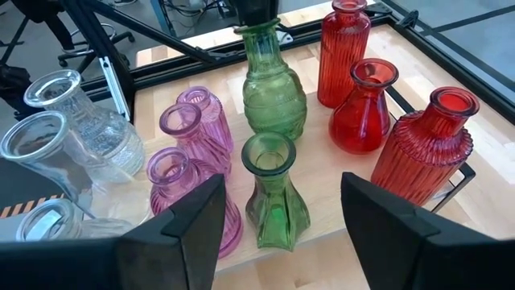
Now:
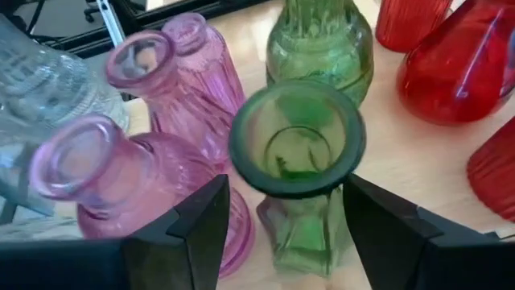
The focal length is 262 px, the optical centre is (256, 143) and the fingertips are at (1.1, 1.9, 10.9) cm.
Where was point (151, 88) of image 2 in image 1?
[186, 134]
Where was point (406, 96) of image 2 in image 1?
[335, 137]
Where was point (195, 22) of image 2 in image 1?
[202, 92]
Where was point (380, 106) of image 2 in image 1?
[321, 143]
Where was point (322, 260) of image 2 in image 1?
[288, 241]
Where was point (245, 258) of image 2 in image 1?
[237, 243]
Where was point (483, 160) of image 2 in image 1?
[378, 175]
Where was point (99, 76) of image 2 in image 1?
[128, 124]
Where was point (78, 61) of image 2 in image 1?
[118, 115]
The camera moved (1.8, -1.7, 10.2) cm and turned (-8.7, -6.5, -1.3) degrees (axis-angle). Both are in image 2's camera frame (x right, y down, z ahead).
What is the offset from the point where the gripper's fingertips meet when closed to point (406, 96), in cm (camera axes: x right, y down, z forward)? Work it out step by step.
Same point in image 1: (335, 137)
Lens distortion: small
With the camera's turn undone = (335, 137) rotated by (8.7, 6.5, 1.3) degrees = (371, 98)
Shift in x = 371 - 406 = -35 px
Pixels from centre = 371 - 256 = 115 px
Depth = (focal length × move right - pixels from centre × move ahead) / shift = (262 × 1.8 - 115 × 10.2) / (-35) = (471.6 - 1173) / (-35) = -701.4 / (-35) = 20.0 cm
Right of the camera ≈ 11.7 cm
Down from the camera ≈ -3.6 cm
From the fingertips = (right, down, depth) - fingertips = (11.7, -3.6, 20.0) - (1.1, 1.9, 10.9) = (10.6, -5.5, 9.1) cm
Would closing now pinch that exact spot? no
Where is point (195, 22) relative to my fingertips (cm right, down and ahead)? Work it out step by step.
Same point in image 1: (202, 92)
Lens distortion: small
With the camera's turn undone = (202, 92) rotated by (8.7, 6.5, 1.3) degrees = (232, 49)
Shift in x = 232 - 195 = 37 px
Pixels from centre = 232 - 256 = -24 px
Depth = (focal length × move right - pixels from centre × move ahead) / shift = (262 × 1.8 - (-24) × 10.2) / 37 = (471.6 - (-244.8)) / 37 = 716.4 / 37 = 19.4 cm
Right of the camera = (x - centre x) × depth / focal length = (195 - 256) × 19.4 / 262 = -4.5 cm
Down from the camera = (y - centre y) × depth / focal length = (22 - 143) × 19.4 / 262 = -9.0 cm
From the fingertips = (right, down, depth) - fingertips = (-4.5, -9.0, 19.4) - (1.1, 1.9, 10.9) = (-5.6, -10.9, 8.5) cm
Would closing now pinch that exact spot? no
